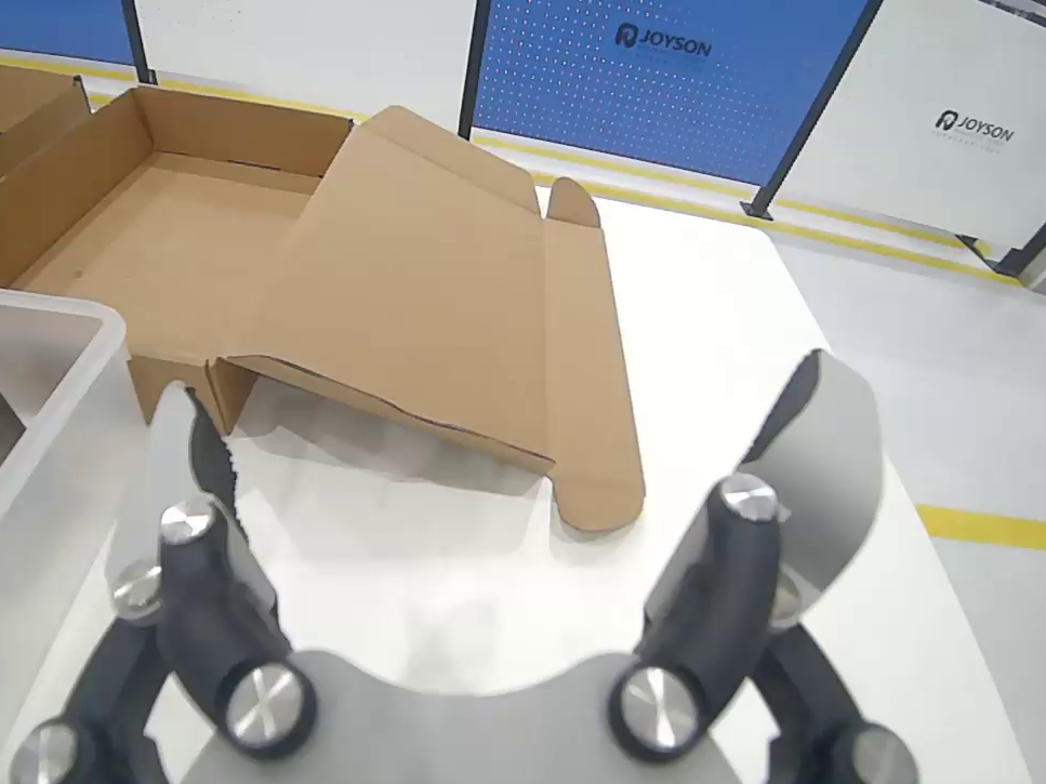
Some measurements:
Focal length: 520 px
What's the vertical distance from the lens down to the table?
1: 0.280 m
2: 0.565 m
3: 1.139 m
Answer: 1: 0.280 m
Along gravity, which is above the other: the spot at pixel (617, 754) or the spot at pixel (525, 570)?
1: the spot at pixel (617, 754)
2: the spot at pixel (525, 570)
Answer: 1: the spot at pixel (617, 754)
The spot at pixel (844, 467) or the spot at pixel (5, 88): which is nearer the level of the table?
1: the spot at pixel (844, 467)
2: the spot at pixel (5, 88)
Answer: 2: the spot at pixel (5, 88)
